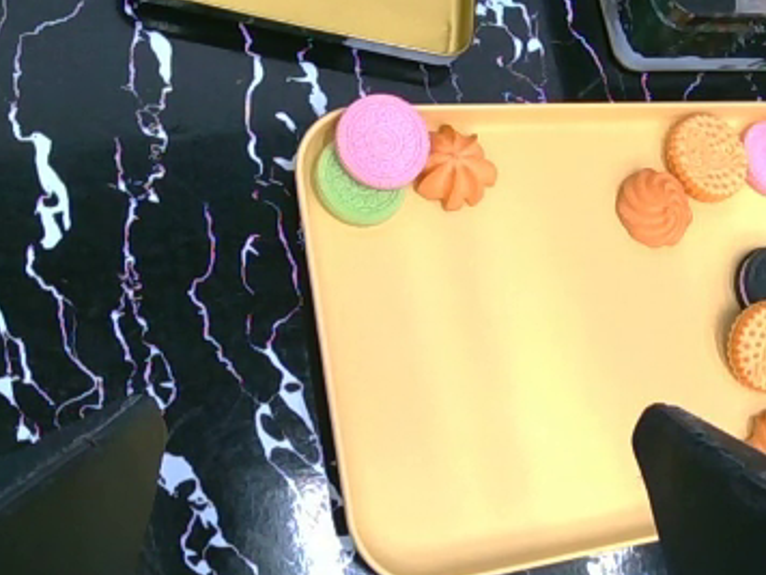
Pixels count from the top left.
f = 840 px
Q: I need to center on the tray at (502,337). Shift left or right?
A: right
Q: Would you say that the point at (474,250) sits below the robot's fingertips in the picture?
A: no
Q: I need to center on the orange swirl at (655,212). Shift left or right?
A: right
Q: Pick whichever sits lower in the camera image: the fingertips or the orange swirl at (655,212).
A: the fingertips
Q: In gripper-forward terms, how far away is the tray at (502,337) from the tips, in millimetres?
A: 172 millimetres
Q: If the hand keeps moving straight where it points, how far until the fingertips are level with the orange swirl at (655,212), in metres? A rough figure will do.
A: 0.24 metres
